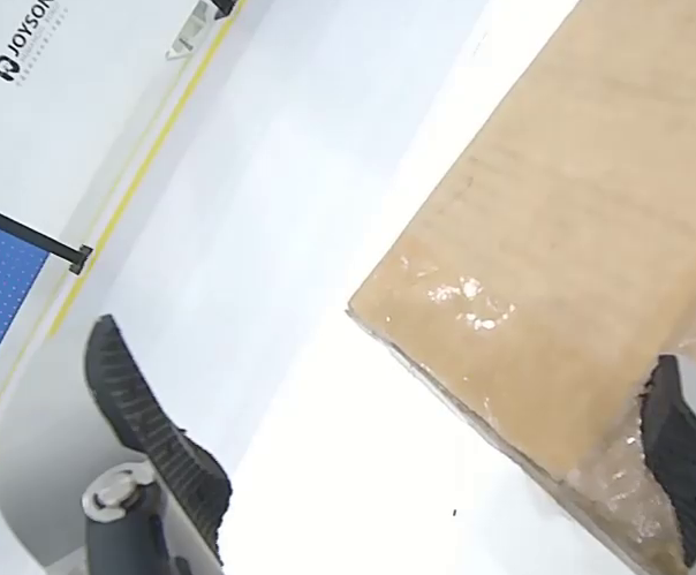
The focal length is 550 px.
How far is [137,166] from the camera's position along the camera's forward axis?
268.3 centimetres

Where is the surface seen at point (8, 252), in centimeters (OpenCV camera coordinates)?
(-141.9, -14.1, 252.5)

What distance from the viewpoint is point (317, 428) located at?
0.388 m

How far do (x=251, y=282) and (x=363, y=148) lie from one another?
20.45 inches

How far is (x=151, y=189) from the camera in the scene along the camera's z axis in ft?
8.223

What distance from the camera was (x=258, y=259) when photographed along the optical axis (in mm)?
1756

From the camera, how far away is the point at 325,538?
34.4 cm

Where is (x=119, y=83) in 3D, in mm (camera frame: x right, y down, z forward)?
(-1002, -896, 2661)

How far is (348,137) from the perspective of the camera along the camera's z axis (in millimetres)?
1731

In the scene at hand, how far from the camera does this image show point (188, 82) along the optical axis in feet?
9.019

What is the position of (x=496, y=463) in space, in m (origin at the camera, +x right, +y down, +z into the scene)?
(0.081, 0.097, 0.291)

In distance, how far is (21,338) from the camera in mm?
2598

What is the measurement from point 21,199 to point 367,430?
2.594 meters

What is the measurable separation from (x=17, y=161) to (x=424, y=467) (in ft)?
8.676

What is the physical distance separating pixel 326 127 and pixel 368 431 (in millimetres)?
1601

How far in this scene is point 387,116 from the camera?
5.438 feet

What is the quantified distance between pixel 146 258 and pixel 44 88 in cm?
88.5

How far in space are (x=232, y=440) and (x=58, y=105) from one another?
5.949 feet
